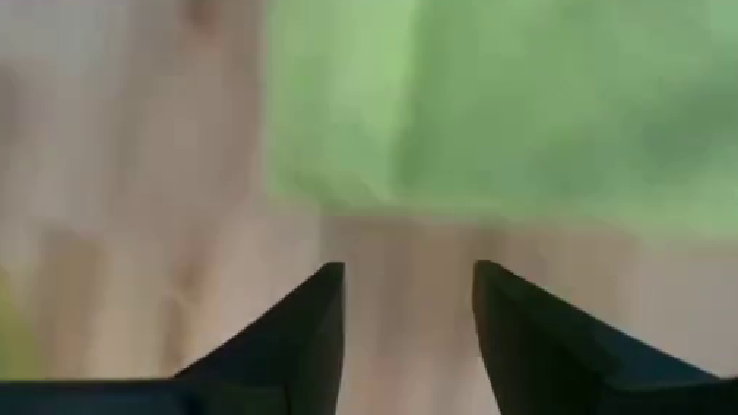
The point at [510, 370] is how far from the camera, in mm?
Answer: 84 mm
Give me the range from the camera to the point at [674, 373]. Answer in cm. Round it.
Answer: 6 cm
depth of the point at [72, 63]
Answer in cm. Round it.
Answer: 20 cm
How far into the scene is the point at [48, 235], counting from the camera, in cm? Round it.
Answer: 20 cm
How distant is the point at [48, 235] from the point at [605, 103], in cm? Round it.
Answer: 22 cm
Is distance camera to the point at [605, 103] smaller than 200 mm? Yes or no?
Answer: yes
